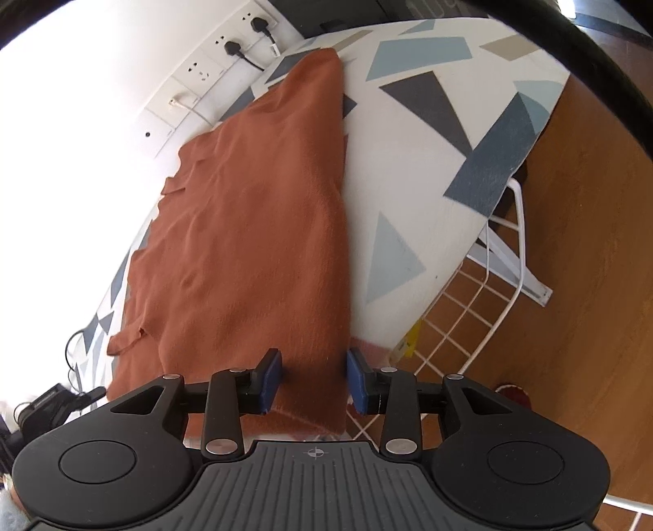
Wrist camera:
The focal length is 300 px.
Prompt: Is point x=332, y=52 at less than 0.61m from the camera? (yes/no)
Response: yes

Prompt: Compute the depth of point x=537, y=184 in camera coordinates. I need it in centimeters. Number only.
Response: 80.1

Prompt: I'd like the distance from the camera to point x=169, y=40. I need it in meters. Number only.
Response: 0.420

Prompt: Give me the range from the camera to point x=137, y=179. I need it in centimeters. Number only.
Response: 55.7

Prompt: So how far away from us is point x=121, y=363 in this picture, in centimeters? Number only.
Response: 37.4

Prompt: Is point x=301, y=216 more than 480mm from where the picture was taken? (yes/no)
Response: no

